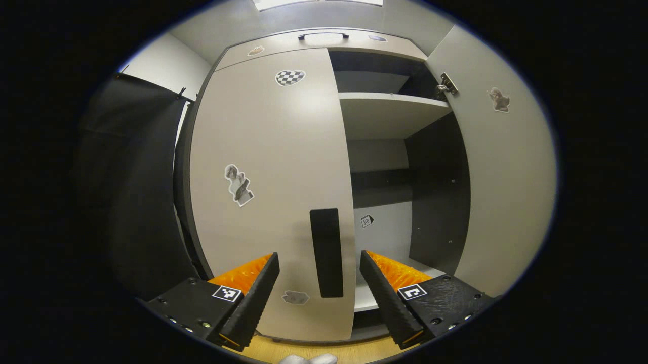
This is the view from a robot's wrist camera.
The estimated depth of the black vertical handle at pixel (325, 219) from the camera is 19.3cm.
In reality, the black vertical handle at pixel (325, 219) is 3.4cm wide.
